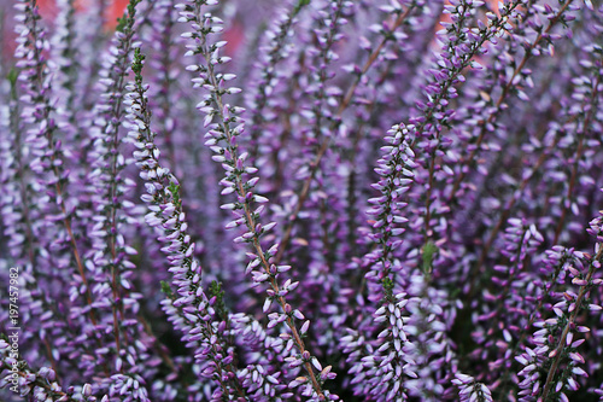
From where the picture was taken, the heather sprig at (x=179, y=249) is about 0.27 m away.
